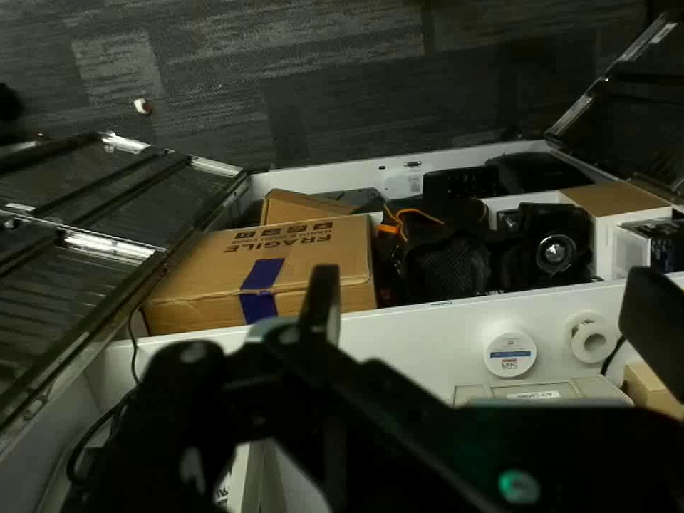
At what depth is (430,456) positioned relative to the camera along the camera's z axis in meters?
0.073

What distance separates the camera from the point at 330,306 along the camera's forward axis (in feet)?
0.432

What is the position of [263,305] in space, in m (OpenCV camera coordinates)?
(-0.108, 0.068, 0.742)

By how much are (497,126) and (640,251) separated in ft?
3.276

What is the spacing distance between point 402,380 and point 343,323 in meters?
0.545

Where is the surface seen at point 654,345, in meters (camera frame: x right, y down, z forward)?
(0.085, 0.024, 0.136)

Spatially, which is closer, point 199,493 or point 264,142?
point 199,493

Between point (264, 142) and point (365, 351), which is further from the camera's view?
point (264, 142)

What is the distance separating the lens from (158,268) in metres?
0.823

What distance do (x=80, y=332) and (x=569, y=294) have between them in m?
0.585

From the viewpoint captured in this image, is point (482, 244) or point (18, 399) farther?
point (482, 244)

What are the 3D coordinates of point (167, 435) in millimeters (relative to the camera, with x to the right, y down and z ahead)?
(-28, 29, 87)

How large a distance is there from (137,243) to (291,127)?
955 millimetres

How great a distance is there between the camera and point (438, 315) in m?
0.623

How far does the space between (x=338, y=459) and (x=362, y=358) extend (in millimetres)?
557

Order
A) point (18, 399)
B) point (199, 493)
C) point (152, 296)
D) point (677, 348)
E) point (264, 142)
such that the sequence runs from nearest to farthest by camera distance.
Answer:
point (199, 493) < point (677, 348) < point (18, 399) < point (152, 296) < point (264, 142)

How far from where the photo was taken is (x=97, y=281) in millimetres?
773

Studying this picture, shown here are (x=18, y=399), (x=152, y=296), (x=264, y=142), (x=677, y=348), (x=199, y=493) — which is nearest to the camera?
(x=199, y=493)

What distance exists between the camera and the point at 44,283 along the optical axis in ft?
2.456

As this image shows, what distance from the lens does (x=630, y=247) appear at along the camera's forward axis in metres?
0.767

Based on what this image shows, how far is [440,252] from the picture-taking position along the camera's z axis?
79.3 centimetres

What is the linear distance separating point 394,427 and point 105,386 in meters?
0.730

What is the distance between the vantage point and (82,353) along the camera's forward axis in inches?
24.91
